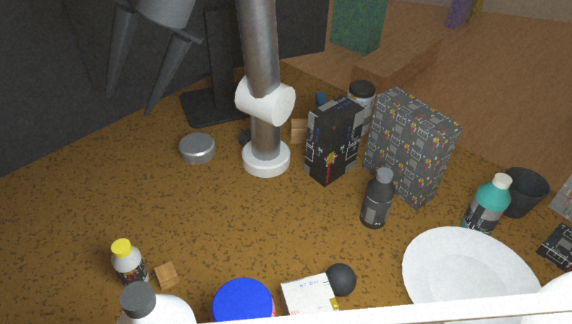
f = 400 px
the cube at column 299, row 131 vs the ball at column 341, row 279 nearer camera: The ball
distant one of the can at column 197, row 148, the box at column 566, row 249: The can
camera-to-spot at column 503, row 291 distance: 72 cm
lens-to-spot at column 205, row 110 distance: 108 cm
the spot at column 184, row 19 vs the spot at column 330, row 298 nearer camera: The spot at column 184, row 19
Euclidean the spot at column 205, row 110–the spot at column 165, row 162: 21 cm
